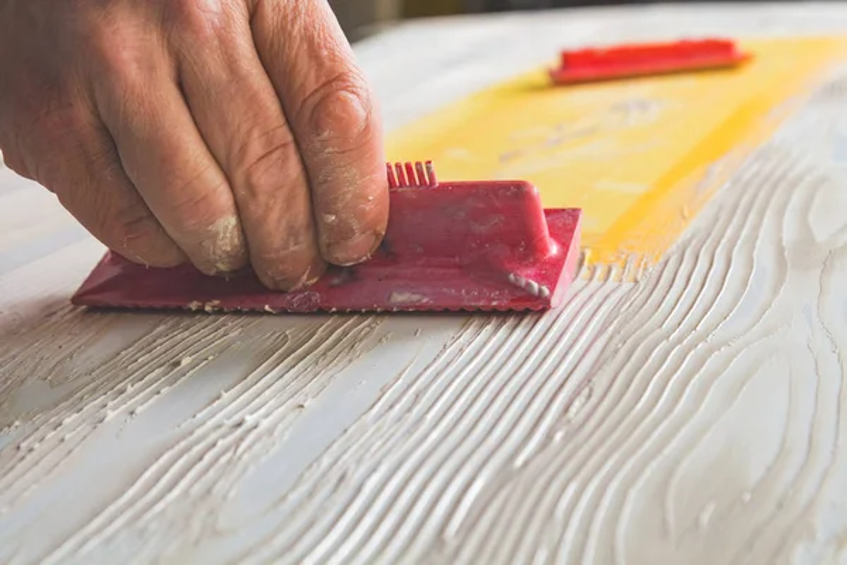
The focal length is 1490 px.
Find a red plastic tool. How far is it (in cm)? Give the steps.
Pixel: (403, 269)
Opposite edges: (72, 298), (576, 235)
Apparent size = sqrt((576 - 72)**2 + (298 - 235)**2) = 508 px
Real size ~ 12.5 cm
Depth = focal length * real size / apparent size = 1490 * 12.5 / 508 = 36.7 cm
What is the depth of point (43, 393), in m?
0.341
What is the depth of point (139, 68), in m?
0.336
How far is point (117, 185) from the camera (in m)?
0.351
